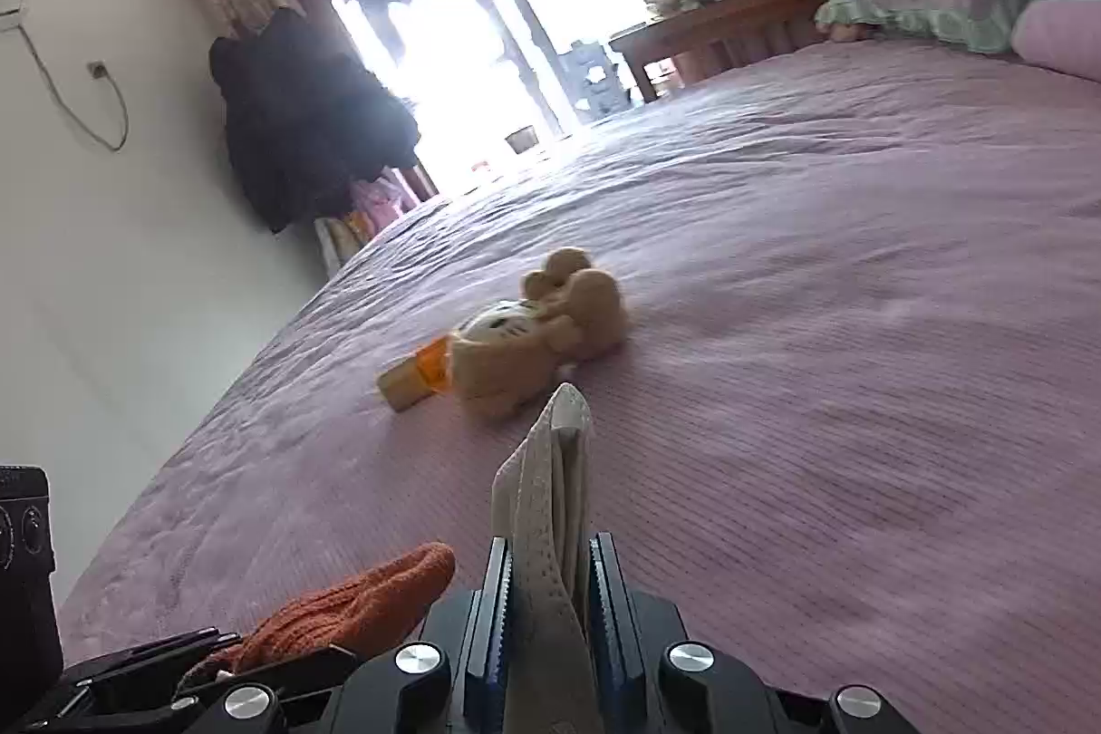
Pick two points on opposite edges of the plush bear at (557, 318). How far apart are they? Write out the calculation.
Physical size ≈ 11.4 cm
Edges: (457, 394), (612, 278)
Size in the image = √((612 − 457)² + (394 − 278)²) = 194 px
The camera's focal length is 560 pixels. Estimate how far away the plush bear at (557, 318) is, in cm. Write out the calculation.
Distance = focal length × physical size / size in the image = 560 × 11.4 / 194 = 32.9 cm
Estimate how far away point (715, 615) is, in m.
0.182
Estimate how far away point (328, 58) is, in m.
1.921
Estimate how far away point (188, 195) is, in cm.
170.3
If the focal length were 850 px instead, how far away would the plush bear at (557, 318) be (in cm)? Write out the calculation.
Distance = focal length × physical size / size in the image = 850 × 11.4 / 194 = 49.9 cm
